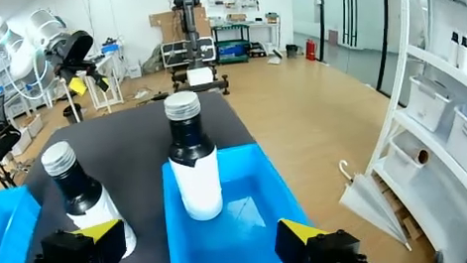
- Would you mind estimating how wide the grey cap at (x=182, y=105) is?
- Approx. 3.9 centimeters.
- What's the spatial distance between the grey cap at (x=182, y=105) and the bottle at (x=89, y=205)?
- Approx. 16.1 centimeters.
